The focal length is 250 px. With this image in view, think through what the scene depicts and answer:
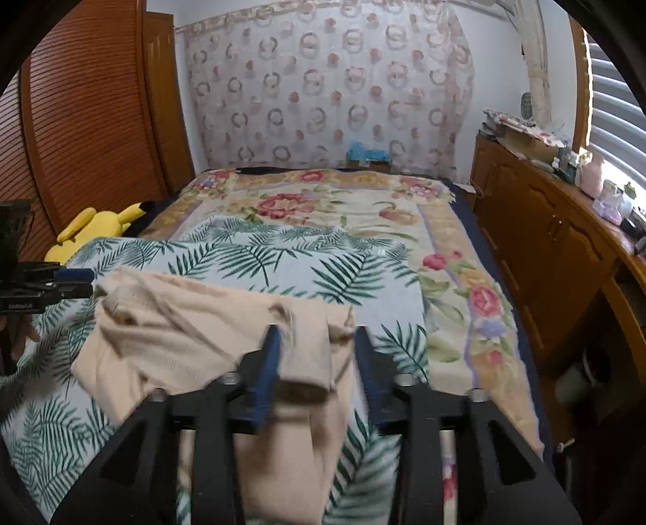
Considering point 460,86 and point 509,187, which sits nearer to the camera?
point 509,187

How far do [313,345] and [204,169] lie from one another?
2.38 m

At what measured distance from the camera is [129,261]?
0.32m

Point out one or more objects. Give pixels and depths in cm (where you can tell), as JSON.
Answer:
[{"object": "yellow plush toy", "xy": [97, 226]}, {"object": "floral quilt", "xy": [323, 202], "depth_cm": 102.0}, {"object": "garment", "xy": [210, 343], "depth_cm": 14.7}, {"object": "wooden wardrobe", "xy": [89, 121]}, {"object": "wooden cabinet", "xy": [545, 242]}]

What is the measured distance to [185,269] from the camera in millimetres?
287

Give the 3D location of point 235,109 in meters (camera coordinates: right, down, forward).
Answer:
(-0.661, -1.295, 1.659)

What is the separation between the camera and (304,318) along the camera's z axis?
0.544 feet

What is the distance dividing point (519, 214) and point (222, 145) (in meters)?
2.26

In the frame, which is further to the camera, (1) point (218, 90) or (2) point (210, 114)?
(2) point (210, 114)

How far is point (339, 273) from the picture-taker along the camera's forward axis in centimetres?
26.5

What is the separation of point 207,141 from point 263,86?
71.8 centimetres

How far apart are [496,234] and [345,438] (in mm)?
1675

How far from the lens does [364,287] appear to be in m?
0.25

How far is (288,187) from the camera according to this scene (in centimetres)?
115.3

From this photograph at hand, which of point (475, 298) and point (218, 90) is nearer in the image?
point (475, 298)

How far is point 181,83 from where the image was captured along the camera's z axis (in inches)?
58.45

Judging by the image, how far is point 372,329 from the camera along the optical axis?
209 millimetres

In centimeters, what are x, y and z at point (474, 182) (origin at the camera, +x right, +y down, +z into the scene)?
(127.1, -68.9, 162.1)
